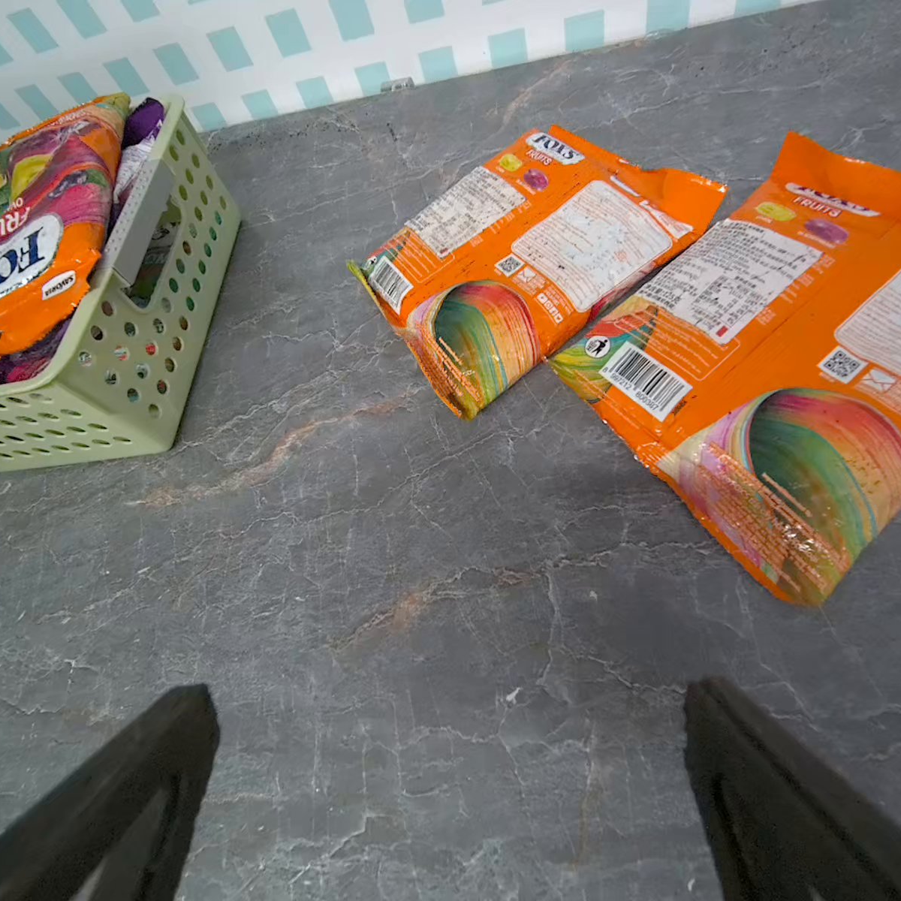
The gripper's remaining advance to be level with the orange bag at (815, 351) is 13.6 centimetres.
In the gripper's frame, the orange bag at (815, 351) sits relative to its pointing line, up or down, at 2.5 centimetres up.
Seen from the wrist camera, the orange bag at (815, 351) is offset from the fingertips by 14.8 centimetres to the right.
The approach-axis offset between the TCP and the pale yellow-green basket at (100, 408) is 17.1 centimetres.
With respect to the fingers, the pale yellow-green basket is located on the left.
